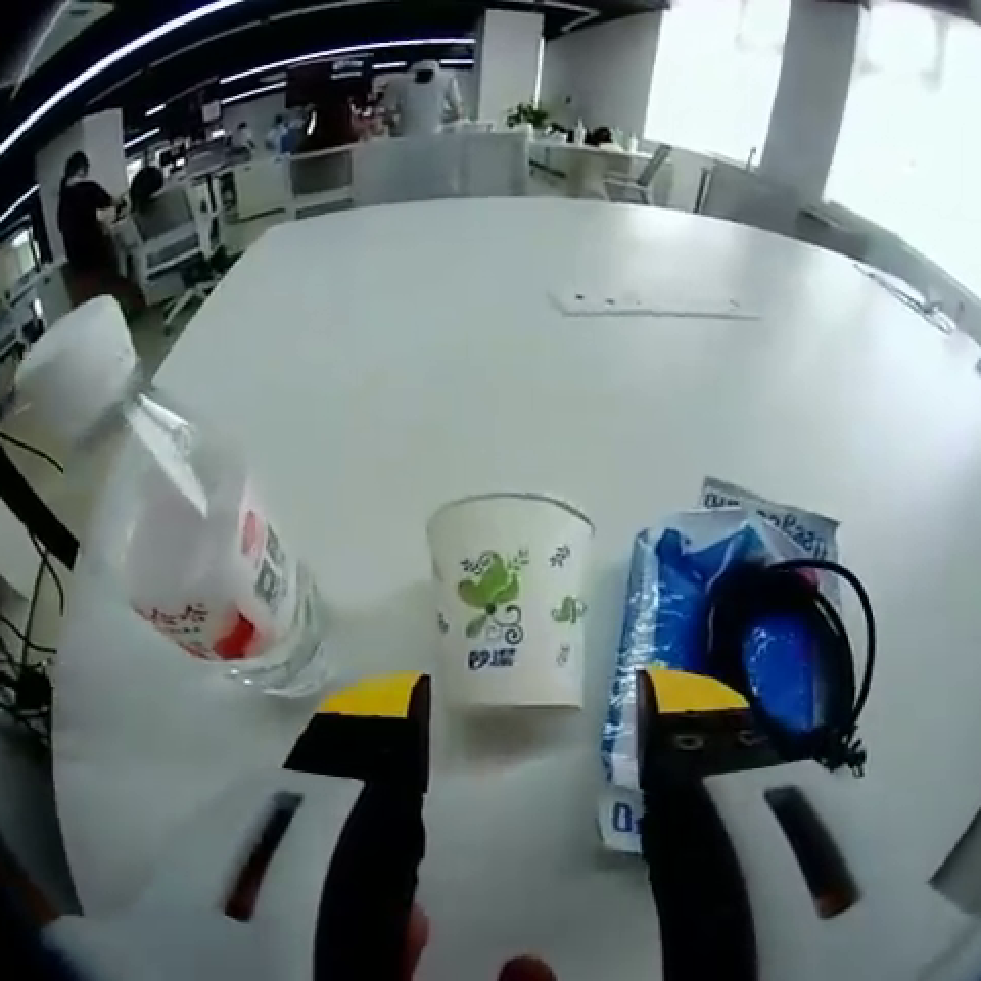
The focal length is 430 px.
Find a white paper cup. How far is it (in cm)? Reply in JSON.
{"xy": [509, 624], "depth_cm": 14.3}
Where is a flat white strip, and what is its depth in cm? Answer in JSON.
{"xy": [657, 303], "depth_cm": 46.1}
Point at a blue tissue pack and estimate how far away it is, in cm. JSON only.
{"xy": [685, 614], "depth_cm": 18.3}
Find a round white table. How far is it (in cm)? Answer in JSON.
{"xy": [542, 389], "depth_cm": 32.5}
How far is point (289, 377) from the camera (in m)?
0.316
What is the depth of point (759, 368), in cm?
39.0
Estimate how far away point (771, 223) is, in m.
1.651
